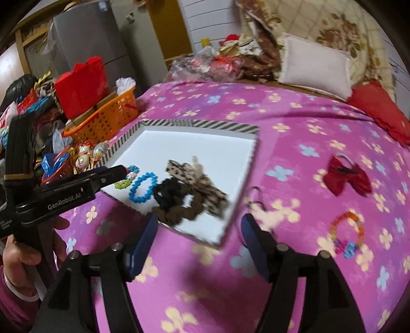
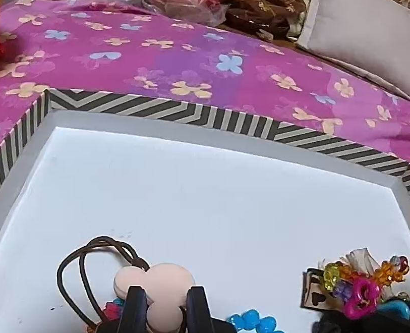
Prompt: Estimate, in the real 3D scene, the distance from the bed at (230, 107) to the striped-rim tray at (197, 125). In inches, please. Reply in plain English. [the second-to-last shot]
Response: About 6.1 inches, straight-line.

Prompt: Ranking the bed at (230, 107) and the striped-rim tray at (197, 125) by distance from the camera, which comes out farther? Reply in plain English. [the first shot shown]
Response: The bed is the farther one.

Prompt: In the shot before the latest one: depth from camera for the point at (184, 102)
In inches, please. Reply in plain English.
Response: Close to 20.7 inches.

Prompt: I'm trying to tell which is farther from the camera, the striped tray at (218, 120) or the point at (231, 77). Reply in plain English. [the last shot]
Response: That's the point at (231, 77).

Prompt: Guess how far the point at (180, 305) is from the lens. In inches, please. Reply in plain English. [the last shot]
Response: It's about 4.7 inches away.

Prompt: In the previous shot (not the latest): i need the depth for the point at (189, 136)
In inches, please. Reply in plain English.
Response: It's about 13.8 inches away.

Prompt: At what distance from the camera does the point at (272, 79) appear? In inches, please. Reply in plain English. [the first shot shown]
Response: Roughly 24.8 inches.

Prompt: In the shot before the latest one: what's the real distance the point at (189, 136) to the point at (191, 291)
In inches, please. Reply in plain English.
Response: approx 12.0 inches

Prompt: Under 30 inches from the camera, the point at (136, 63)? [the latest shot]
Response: yes

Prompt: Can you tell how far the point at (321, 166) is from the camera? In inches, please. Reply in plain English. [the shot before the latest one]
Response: The point at (321, 166) sits about 8.7 inches away.

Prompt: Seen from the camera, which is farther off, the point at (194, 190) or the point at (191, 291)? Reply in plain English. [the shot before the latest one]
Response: the point at (194, 190)

